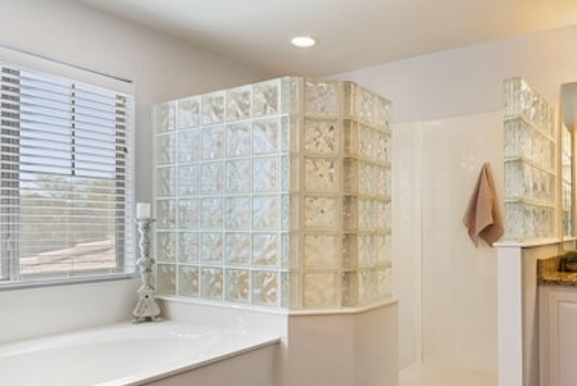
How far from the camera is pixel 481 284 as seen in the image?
324 cm

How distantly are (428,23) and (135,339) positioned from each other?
2.57 metres

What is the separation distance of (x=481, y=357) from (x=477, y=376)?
0.16m

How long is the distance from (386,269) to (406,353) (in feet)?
3.56

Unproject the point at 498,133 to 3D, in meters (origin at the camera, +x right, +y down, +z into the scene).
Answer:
(1.49, -0.42, 3.19)

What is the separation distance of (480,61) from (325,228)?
1716mm

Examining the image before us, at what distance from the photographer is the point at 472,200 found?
10.7 feet

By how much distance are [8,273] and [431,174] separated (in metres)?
2.75

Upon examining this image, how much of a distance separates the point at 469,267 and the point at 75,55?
9.39 feet

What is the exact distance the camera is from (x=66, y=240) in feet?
9.44

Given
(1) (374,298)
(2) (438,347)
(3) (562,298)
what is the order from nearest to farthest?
(3) (562,298) < (1) (374,298) < (2) (438,347)

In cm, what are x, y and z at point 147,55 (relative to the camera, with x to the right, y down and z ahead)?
(-88, -87, 332)

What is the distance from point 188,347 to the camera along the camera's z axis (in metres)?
2.66

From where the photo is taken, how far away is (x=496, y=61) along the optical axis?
3.13 m

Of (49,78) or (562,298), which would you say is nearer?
(562,298)

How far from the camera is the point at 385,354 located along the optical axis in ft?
8.84

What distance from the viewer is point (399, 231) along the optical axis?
368cm

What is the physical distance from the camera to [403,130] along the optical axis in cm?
368

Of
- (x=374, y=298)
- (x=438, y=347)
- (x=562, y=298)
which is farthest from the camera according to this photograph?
(x=438, y=347)

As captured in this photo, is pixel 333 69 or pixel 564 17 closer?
pixel 564 17

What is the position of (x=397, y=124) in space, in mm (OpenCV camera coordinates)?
(867, -534, 3657)

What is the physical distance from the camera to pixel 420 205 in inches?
142
